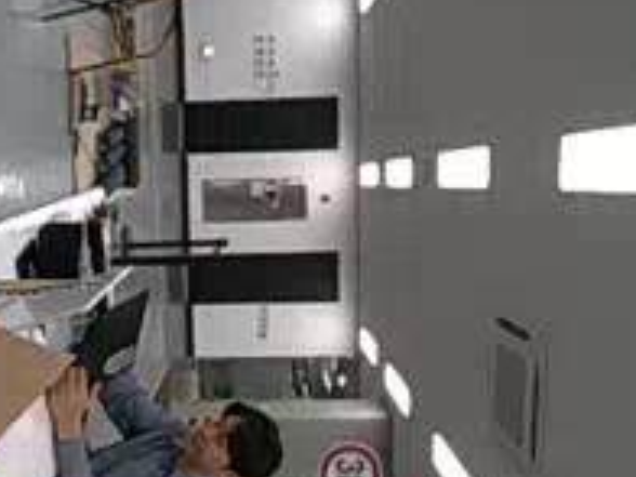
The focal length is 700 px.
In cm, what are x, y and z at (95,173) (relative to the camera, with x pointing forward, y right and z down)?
(478.4, -155.3, -45.3)

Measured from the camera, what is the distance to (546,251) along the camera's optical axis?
390.4 cm

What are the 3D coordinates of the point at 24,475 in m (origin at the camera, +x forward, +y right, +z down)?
(1.287, -0.575, 0.465)

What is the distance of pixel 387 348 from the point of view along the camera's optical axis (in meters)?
8.017

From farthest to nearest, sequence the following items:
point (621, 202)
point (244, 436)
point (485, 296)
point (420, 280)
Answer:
point (420, 280) > point (485, 296) > point (621, 202) > point (244, 436)

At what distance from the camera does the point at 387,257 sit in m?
7.977

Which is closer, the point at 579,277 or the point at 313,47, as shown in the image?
the point at 579,277

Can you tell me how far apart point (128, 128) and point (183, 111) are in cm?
466.8

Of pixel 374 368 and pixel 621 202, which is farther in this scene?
pixel 374 368

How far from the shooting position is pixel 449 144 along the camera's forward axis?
18.530 feet

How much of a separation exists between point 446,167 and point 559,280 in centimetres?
220.0

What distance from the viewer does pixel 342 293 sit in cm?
1039.7

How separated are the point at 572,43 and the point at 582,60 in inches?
5.73

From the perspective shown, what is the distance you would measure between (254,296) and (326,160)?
223.7cm

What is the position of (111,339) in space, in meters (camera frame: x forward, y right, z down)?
(1.547, -0.471, 0.230)

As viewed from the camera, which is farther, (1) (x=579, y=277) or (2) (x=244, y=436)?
(1) (x=579, y=277)

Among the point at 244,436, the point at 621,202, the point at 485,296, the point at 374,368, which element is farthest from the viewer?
the point at 374,368

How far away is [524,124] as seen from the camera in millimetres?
4215

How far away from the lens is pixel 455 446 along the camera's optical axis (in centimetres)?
552.7

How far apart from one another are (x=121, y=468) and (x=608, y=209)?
2.422 meters

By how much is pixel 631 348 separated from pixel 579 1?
1.649m

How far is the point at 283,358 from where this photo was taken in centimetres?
1047.3

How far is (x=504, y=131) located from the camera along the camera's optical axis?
4.519 metres
